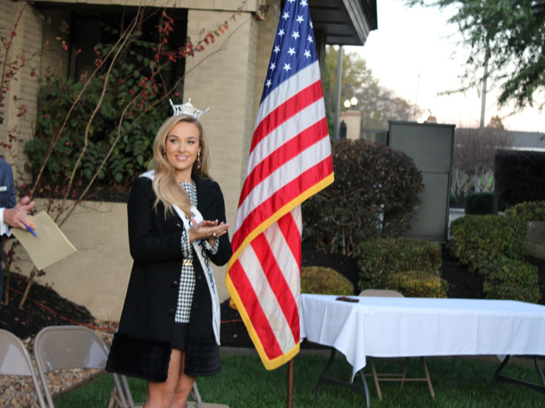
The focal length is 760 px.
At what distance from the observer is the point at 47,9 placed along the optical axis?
10.3 metres

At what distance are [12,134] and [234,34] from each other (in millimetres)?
3085

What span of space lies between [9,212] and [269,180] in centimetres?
161

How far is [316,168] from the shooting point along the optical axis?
4.84 meters

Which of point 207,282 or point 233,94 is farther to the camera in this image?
point 233,94

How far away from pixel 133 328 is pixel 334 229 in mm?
7918

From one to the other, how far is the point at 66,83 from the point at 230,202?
2714mm

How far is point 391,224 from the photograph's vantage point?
11879mm

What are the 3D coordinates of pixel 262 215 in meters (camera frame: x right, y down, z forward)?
(-0.06, 0.08, 4.84)

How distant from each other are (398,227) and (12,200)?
7.99 metres

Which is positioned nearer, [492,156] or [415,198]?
[415,198]

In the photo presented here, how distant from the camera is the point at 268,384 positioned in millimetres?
7010

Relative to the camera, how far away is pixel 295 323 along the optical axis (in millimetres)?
4861

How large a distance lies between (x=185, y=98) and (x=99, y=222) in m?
1.95

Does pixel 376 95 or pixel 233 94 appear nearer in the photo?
pixel 233 94

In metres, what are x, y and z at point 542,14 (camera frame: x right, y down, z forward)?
(3.68, -2.58, 10.42)

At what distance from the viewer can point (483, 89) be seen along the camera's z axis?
1319cm

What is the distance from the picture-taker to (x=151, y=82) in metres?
9.53

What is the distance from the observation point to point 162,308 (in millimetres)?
3722

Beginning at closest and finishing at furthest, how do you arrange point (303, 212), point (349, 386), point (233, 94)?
point (349, 386), point (233, 94), point (303, 212)

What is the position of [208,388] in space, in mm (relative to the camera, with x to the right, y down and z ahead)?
(-573, 1656, 6805)

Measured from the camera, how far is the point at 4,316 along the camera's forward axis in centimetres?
830

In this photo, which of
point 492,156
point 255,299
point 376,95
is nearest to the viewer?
point 255,299
